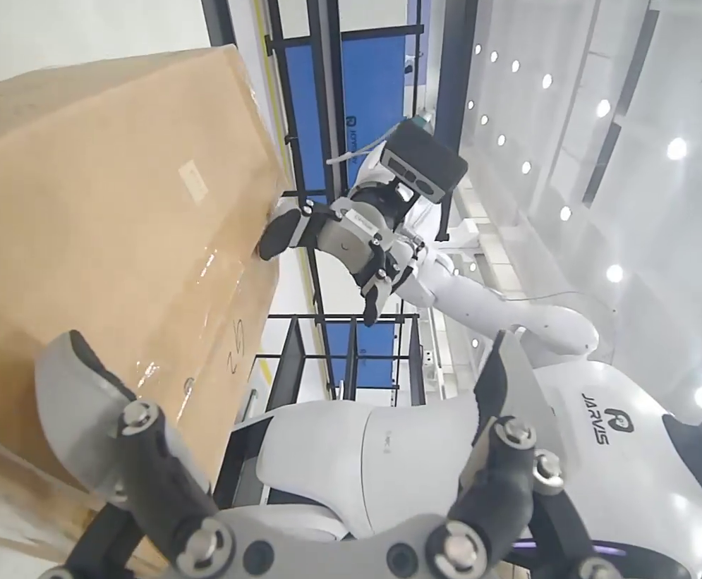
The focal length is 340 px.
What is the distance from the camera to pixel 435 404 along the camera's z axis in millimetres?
581

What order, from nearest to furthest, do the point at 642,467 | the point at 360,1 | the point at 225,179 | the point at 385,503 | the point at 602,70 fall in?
1. the point at 225,179
2. the point at 642,467
3. the point at 385,503
4. the point at 360,1
5. the point at 602,70

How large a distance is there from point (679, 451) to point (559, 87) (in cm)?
580.6

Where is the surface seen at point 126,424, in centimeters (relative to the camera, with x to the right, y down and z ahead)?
(-5.1, 3.1, 7.1)

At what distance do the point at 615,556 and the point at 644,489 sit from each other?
81 millimetres

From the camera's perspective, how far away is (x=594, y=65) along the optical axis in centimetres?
437.0

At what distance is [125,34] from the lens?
0.362 meters

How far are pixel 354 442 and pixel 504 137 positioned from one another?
6.354 m

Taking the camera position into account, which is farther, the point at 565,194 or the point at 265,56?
the point at 565,194

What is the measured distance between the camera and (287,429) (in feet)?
1.942

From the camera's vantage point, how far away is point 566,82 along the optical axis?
15.428ft

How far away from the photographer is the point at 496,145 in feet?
19.328

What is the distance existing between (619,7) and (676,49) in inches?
36.04

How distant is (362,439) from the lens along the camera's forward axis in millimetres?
528

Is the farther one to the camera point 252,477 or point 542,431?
point 252,477

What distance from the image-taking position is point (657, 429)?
40.4 cm

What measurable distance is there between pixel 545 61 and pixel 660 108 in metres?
1.736

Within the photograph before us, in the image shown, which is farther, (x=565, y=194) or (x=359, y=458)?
(x=565, y=194)

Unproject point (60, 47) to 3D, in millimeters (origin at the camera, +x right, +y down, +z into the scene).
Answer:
(-254, -214, 278)

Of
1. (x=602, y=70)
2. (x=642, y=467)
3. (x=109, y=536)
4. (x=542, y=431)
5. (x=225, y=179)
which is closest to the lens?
(x=109, y=536)

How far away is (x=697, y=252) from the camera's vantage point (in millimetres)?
3678

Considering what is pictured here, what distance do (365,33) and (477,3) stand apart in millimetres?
1991

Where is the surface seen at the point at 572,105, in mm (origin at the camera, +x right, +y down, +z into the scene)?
(2952, -2453, 4700)
